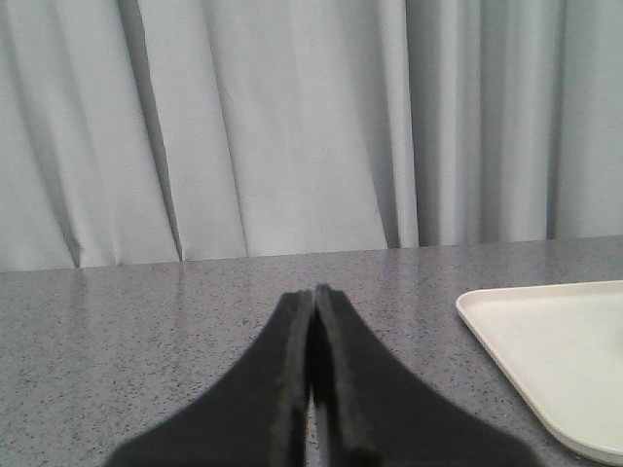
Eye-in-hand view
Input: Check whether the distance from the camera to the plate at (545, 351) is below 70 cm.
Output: yes
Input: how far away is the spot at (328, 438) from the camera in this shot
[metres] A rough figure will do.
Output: 0.08 m
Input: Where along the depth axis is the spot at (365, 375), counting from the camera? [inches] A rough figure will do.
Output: 3 in
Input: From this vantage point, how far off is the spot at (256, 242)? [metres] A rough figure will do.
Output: 0.65 m
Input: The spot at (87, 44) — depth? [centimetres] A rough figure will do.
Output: 58 cm
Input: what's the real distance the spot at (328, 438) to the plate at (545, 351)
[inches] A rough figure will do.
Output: 13 in
